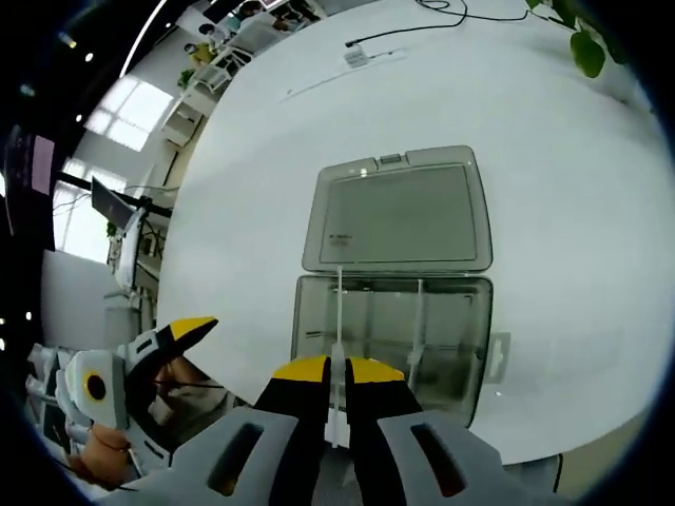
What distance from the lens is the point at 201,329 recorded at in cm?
16.9

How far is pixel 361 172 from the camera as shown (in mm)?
218

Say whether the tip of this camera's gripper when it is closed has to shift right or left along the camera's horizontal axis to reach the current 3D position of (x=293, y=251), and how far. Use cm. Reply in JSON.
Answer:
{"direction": "left", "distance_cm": 6.0}

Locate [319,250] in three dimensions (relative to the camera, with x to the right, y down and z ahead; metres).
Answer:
(-0.019, -0.007, 0.216)

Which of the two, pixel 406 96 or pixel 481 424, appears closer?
pixel 481 424

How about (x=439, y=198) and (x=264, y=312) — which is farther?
(x=264, y=312)

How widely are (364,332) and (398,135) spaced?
0.228m

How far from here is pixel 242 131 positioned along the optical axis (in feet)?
1.463

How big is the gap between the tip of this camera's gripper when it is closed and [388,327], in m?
0.084

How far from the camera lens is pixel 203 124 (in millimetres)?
3161

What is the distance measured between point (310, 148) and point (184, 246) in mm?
408

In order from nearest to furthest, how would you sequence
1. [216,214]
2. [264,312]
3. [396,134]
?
1. [396,134]
2. [264,312]
3. [216,214]

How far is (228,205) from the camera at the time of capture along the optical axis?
15.09 inches

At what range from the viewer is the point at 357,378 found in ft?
0.283

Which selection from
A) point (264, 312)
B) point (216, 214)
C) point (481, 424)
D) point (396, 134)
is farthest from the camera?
point (216, 214)

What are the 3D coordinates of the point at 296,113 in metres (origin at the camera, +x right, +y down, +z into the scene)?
(-0.077, -0.269, 0.347)

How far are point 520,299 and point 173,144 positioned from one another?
18.236ft

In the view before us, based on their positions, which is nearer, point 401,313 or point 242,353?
point 401,313

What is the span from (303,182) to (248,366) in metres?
0.274

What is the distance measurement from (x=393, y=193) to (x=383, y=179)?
2.0 cm

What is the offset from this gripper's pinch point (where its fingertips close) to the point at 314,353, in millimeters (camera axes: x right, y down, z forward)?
(-28, 36, 87)

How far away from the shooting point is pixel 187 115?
304.1 centimetres

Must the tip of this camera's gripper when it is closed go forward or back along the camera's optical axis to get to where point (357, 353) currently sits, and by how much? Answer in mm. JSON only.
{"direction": "forward", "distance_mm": 82}

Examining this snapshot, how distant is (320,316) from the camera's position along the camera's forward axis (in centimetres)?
22.4

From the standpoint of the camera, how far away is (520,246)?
0.152 meters

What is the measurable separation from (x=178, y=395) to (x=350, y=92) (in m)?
1.209

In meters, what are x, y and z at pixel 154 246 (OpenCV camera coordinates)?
(-2.893, -0.182, 2.630)
